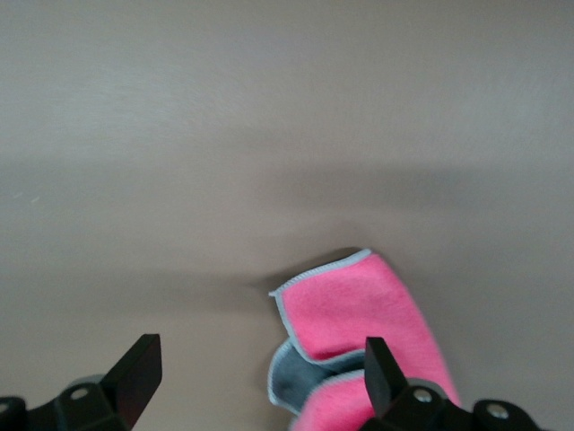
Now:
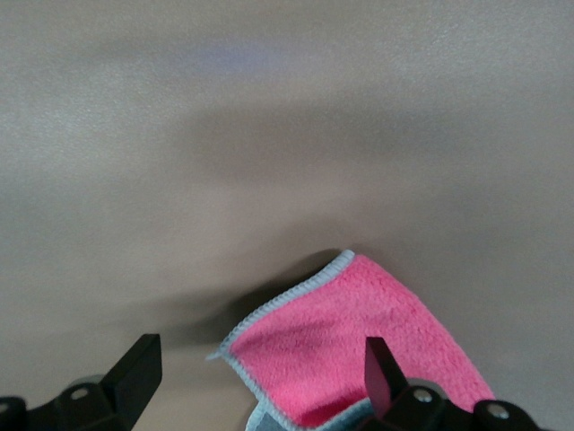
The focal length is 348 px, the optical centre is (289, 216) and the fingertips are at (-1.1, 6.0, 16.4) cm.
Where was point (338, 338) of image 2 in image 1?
[349, 306]
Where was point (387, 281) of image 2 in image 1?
[389, 273]
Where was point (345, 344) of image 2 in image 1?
[353, 311]
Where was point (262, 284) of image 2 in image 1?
[309, 258]
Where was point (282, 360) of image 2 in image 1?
[311, 312]
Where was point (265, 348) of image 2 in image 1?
[302, 301]
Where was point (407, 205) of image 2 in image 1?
[411, 228]
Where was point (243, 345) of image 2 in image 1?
[290, 294]
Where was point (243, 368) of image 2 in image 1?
[285, 311]
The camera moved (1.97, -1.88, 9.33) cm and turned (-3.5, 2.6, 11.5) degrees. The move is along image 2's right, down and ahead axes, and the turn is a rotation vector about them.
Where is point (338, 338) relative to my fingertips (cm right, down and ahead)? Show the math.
In image 1: (349, 306)
Lens distortion: small
With the camera's turn undone = (349, 306) rotated by (3.5, -2.6, -11.5) degrees = (347, 271)
Shift in y = 271 - 338 = -67 px
Pixels from centre = 271 - 216 = 55 px
Depth = (focal length × move down - pixels from centre × move ahead) / shift = (348 × (-1.88) - 55 × 9.33) / (-67) = (-654.24 - 513.15) / (-67) = -1167.39 / (-67) = 17.4 cm
Right of the camera = (x - centre x) × depth / focal length = (338 - 289) × 17.4 / 348 = 2.4 cm
Down from the camera = (y - centre y) × depth / focal length = (338 - 216) × 17.4 / 348 = 6.1 cm
Offset = (right, down, depth) - fingertips = (2.4, 6.1, 17.4) - (-1.1, 6.0, 16.4) = (3.5, 0.1, 1.0) cm
Between the fingers? maybe
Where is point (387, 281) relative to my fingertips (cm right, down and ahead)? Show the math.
In image 1: (389, 273)
Lens distortion: small
With the camera's turn undone = (389, 273) rotated by (3.5, -2.6, -11.5) degrees = (379, 232)
Shift in y = 232 - 281 = -49 px
Pixels from centre = 232 - 216 = 16 px
Depth = (focal length × move down - pixels from centre × move ahead) / shift = (348 × (-1.88) - 16 × 9.33) / (-49) = (-654.24 - 149.28) / (-49) = -803.52 / (-49) = 16.4 cm
Right of the camera = (x - centre x) × depth / focal length = (387 - 289) × 16.4 / 348 = 4.6 cm
Down from the camera = (y - centre y) × depth / focal length = (281 - 216) × 16.4 / 348 = 3.1 cm
Offset = (right, down, depth) - fingertips = (4.6, 3.1, 16.4) - (-1.1, 6.0, 16.4) = (5.7, -2.9, 0.0) cm
Between the fingers? no
